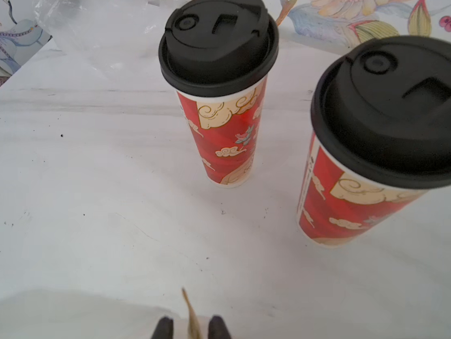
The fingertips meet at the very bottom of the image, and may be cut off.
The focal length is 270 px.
Operator: Which way, and how far, should the hand shift sideways to be centered on the cup at 409,102?
Robot: right by 109 millimeters
Operator: How far does the arm still need to advance before the fingertips are even with the cup at 409,102?
Robot: 76 millimeters
